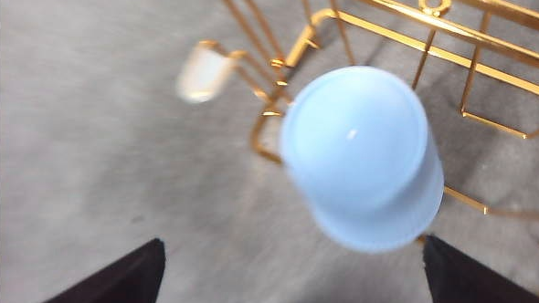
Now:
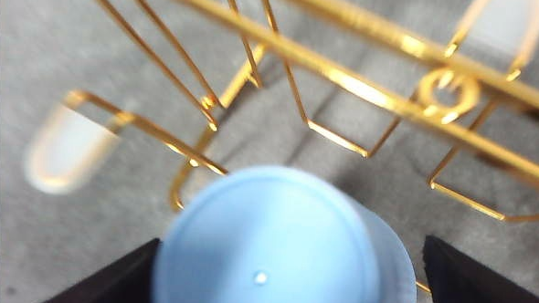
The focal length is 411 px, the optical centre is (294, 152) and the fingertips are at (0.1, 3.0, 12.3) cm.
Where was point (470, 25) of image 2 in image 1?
out of view
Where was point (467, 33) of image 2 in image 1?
out of view
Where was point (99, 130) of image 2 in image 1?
[224, 61]
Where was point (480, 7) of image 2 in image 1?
out of view
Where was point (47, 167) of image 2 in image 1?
[195, 86]
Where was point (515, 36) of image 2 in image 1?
out of view
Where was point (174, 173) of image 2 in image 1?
[253, 123]
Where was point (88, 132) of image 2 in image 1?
[216, 64]
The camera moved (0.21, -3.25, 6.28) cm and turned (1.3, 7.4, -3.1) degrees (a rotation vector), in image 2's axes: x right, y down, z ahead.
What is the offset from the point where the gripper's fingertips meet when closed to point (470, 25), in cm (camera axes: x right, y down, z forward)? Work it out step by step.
In image 1: out of view, so can't triangulate
Depth by eye: about 10.9 cm
Right of the camera = (x - centre x) * depth / focal length = (470 - 294) * 10.9 / 411 = 4.7 cm
Down from the camera = (y - centre y) * depth / focal length = (25 - 152) * 10.9 / 411 = -3.4 cm
From the fingertips = (right, down, depth) - fingertips = (4.7, -3.4, 10.9) - (0.1, 3.0, 12.3) = (4.6, -6.4, -1.4) cm
Between the fingers? no
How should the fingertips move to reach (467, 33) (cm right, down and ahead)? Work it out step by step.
In image 1: out of view, so can't triangulate
Depth by eye: about 11.0 cm
Right of the camera = (x - centre x) * depth / focal length = (467 - 294) * 11.0 / 411 = 4.6 cm
Down from the camera = (y - centre y) * depth / focal length = (33 - 152) * 11.0 / 411 = -3.2 cm
From the fingertips = (right, down, depth) - fingertips = (4.6, -3.2, 11.0) - (0.1, 3.0, 12.3) = (4.5, -6.2, -1.3) cm
Between the fingers? no
